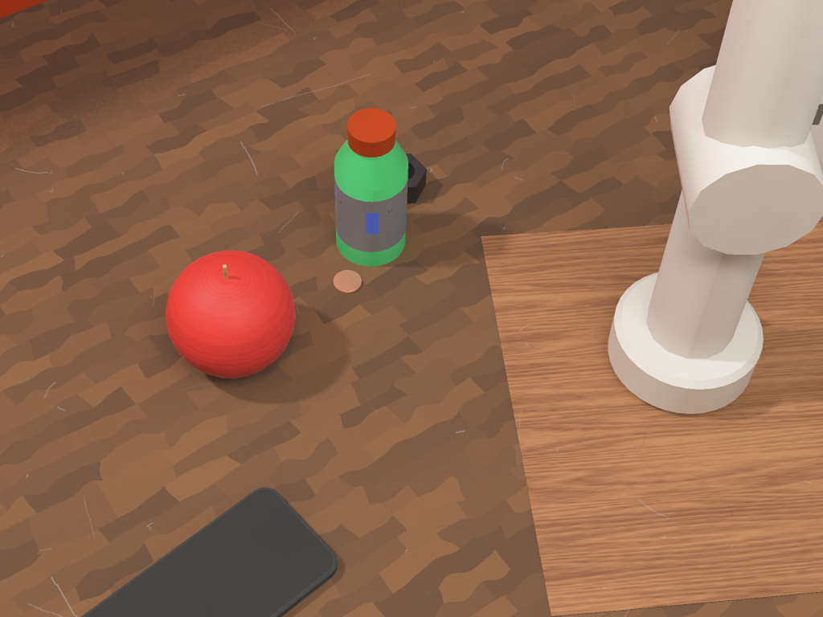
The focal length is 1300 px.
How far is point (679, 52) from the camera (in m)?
1.010
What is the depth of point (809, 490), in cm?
77.4
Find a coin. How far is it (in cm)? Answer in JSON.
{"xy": [347, 281], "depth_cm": 85.9}
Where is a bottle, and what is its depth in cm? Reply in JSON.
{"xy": [370, 190], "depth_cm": 81.1}
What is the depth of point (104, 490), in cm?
76.1
